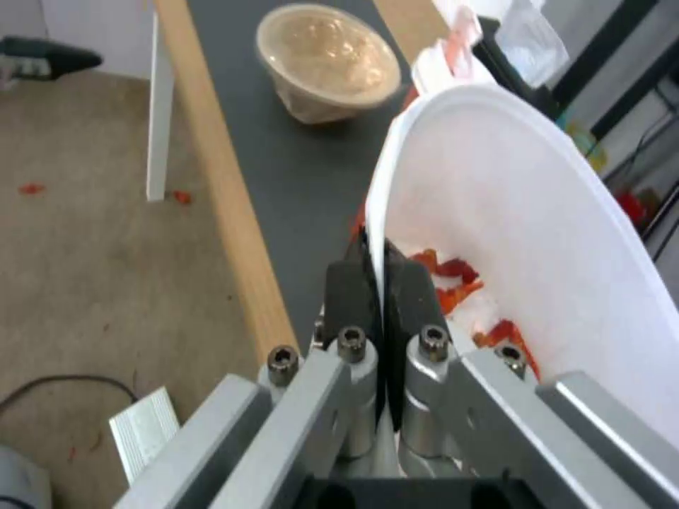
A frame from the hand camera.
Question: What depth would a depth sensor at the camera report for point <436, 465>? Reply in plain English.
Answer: The camera sees point <436, 465> at a depth of 9.6 centimeters.

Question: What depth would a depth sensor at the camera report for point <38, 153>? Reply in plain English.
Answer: The camera sees point <38, 153> at a depth of 111.8 centimeters.

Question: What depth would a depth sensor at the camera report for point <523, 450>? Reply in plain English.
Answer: The camera sees point <523, 450> at a depth of 6.3 centimeters.

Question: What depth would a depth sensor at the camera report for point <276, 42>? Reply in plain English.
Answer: The camera sees point <276, 42> at a depth of 44.4 centimeters.

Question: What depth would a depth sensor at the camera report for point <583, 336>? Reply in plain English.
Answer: The camera sees point <583, 336> at a depth of 20.7 centimeters.

